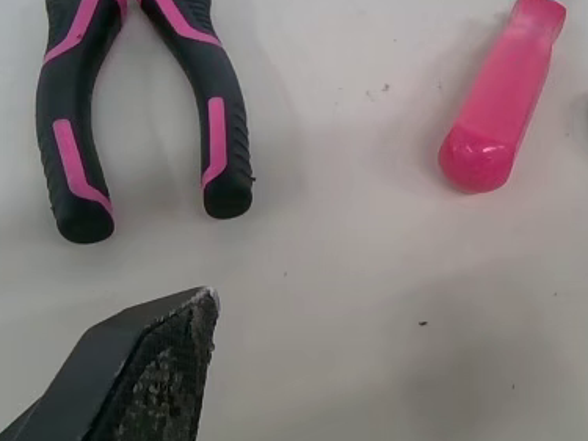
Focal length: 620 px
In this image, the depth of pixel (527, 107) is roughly 7.1 inches.
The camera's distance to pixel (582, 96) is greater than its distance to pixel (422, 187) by 1.1 inches.
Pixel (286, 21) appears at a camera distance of 8.6 inches.
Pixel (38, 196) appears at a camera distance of 6.6 inches.
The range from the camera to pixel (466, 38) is 8.4 inches.
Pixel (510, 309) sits 6.0 inches from the camera.
